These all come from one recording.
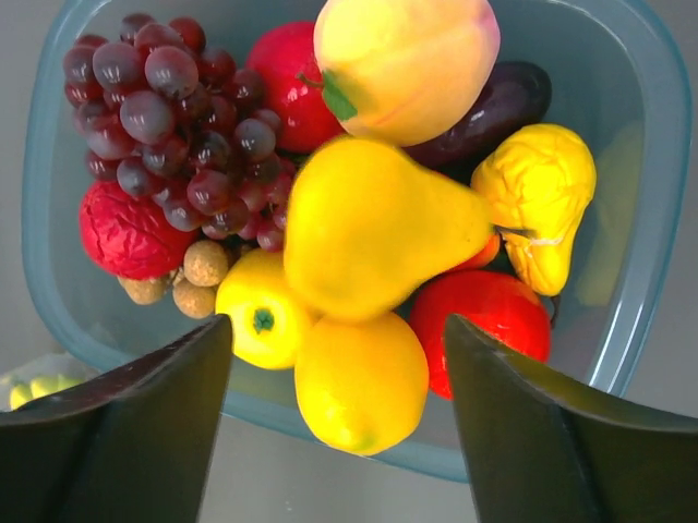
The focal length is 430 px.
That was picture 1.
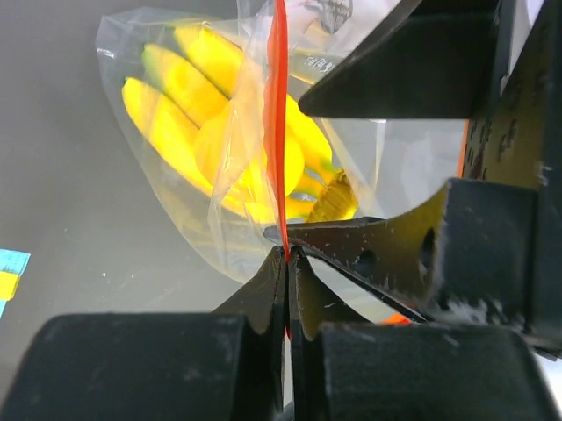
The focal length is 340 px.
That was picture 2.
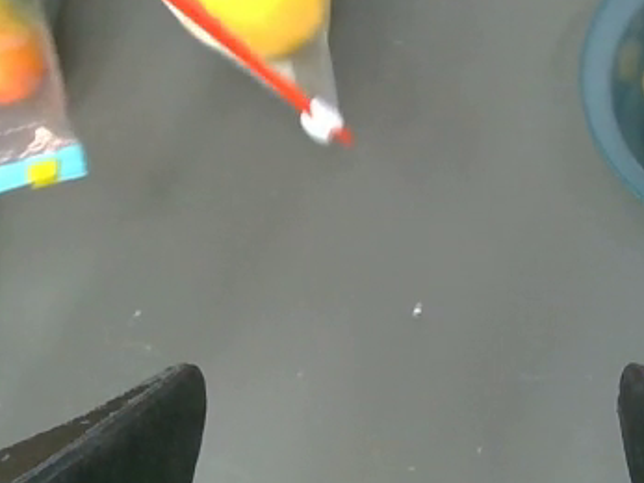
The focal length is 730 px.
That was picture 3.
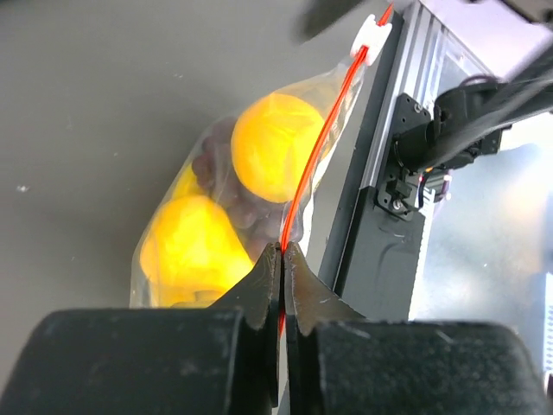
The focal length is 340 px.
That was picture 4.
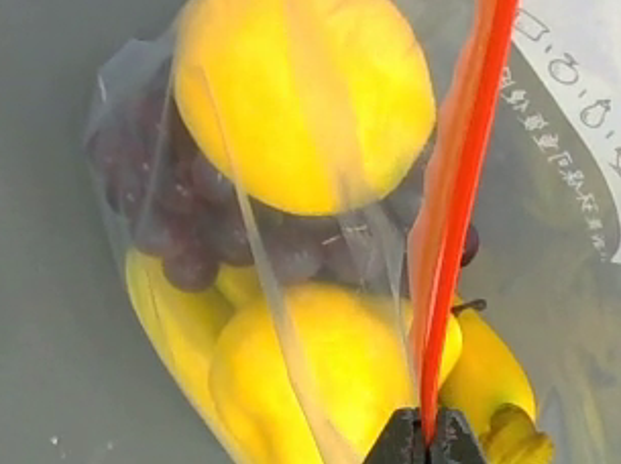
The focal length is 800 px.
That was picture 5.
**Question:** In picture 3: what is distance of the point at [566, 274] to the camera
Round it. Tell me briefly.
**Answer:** 0.36 m, roughly.

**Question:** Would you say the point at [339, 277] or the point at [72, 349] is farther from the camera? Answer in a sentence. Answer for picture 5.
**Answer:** My answer is the point at [72, 349].

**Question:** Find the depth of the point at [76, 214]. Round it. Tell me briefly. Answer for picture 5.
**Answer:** Around 0.34 m.

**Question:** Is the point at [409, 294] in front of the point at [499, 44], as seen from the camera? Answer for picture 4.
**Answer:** yes

